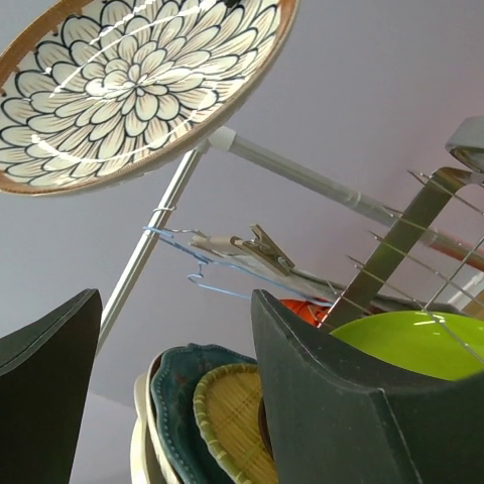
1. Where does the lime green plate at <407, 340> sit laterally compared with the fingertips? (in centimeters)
17.4 centimeters right
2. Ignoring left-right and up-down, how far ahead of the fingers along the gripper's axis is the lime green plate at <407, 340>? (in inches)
2.3 inches
